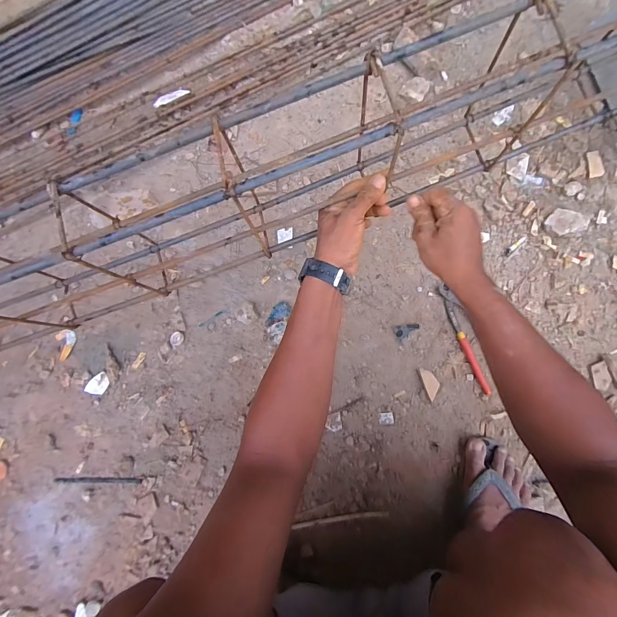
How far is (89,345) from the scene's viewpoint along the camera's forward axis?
2.372 feet

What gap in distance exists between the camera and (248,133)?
76.5cm

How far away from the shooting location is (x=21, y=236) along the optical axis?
0.768 m

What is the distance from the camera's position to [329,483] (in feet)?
2.042

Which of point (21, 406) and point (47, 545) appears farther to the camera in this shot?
point (21, 406)

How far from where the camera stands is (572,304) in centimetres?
61.6

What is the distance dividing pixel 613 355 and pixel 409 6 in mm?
840

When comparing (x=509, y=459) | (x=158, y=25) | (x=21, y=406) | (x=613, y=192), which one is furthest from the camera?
(x=158, y=25)

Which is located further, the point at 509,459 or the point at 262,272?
the point at 262,272

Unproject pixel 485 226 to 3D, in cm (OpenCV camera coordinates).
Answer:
(35.8, -16.7, 65.8)

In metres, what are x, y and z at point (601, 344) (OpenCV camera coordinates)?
(0.537, 0.066, 0.595)

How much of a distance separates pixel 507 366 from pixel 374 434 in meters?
0.330

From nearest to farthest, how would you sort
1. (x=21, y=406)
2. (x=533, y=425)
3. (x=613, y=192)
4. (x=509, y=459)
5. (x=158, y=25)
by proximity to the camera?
(x=533, y=425)
(x=509, y=459)
(x=613, y=192)
(x=21, y=406)
(x=158, y=25)

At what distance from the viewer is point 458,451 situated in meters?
0.597

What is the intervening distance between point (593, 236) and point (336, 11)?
74.5 cm

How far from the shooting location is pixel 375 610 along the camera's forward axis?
45.5 centimetres

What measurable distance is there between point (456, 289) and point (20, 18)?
1.251 metres

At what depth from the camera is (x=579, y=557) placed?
0.716 ft

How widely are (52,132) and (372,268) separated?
34.31 inches

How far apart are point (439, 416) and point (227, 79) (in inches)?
35.03

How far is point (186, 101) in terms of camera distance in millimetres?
785

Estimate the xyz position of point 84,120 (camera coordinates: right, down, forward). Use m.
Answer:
(-0.559, -0.470, 0.813)

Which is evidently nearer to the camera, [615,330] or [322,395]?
[322,395]
